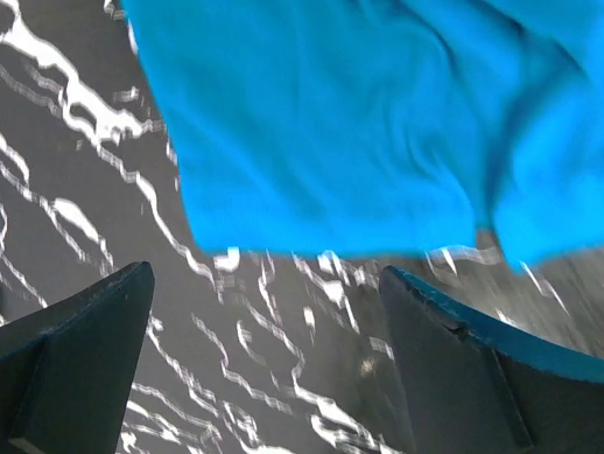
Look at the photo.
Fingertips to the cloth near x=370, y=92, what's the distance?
7.3cm.

